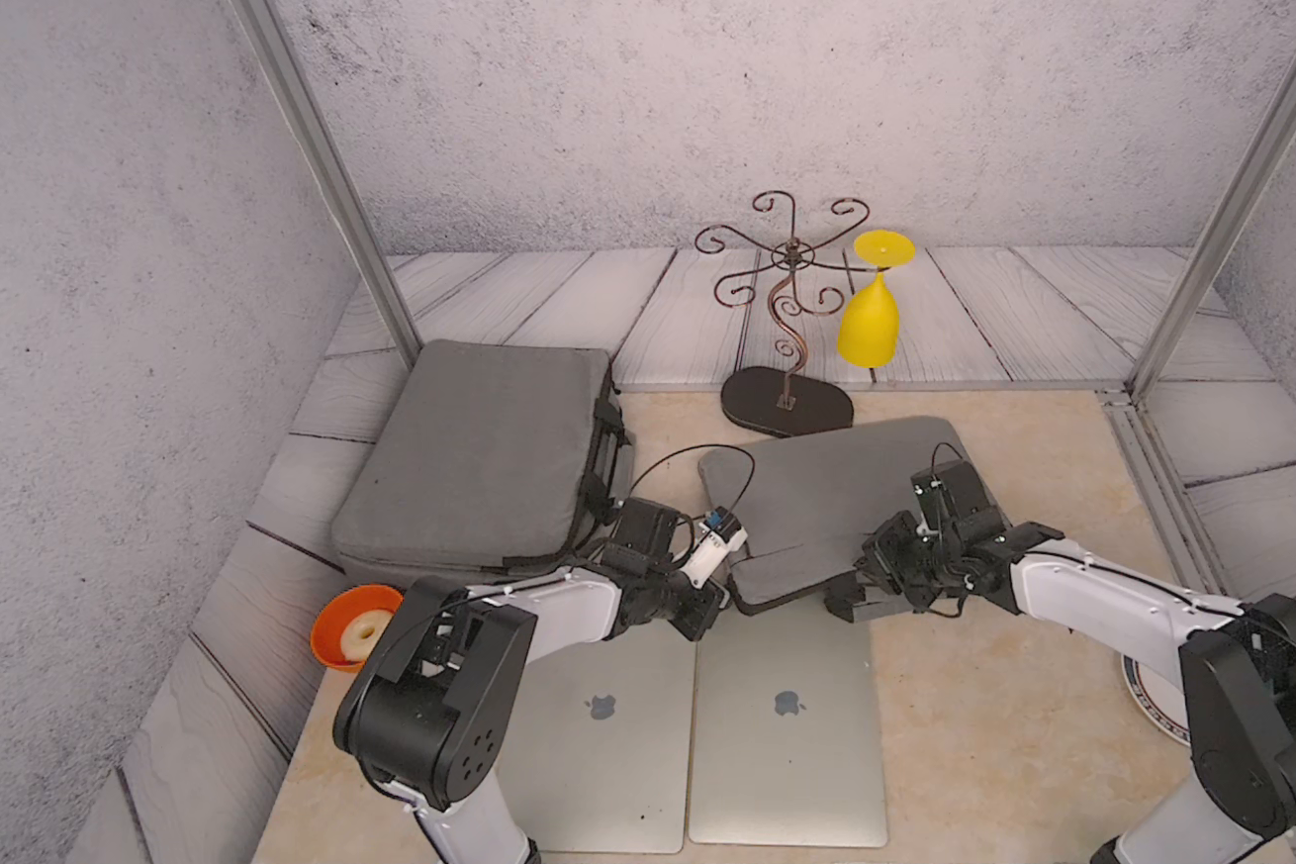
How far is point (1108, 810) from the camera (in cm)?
82.3
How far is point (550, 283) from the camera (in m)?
1.12
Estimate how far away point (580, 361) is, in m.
1.17
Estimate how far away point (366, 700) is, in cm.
48.8
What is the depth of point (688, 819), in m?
0.80
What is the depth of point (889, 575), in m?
0.82
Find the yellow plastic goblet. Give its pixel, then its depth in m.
(868, 315), 0.979 m
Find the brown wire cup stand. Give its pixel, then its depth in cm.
(787, 399), 118.0 cm
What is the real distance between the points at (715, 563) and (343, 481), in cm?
52.8
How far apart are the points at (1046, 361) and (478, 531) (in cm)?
92.7
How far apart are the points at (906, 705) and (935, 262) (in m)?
0.62
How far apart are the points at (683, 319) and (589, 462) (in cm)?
27.7
